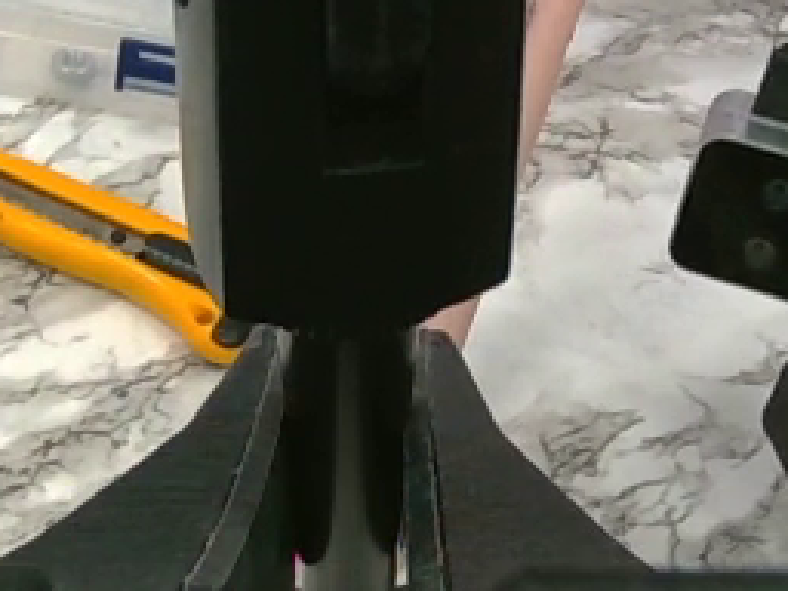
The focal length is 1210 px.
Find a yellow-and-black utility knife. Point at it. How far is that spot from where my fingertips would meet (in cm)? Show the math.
Where the fingertips would meet: at (358, 359), depth ≈ 14.9 cm
Yellow-and-black utility knife: at (66, 223), depth ≈ 37.6 cm
Forward = object depth - fingertip depth = 37.6 - 14.9 = 22.7 cm
Right of the fingertips ≈ -10.2 cm
Down from the fingertips ≈ -1.3 cm
Straight-line distance = sqrt(forward^2 + right^2 + down^2) = sqrt(22.7^2 + (-10.2)^2 + (-1.3)^2) = 24.9 cm
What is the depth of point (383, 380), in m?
0.10
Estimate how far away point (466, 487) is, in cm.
9.4
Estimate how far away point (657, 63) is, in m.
0.53
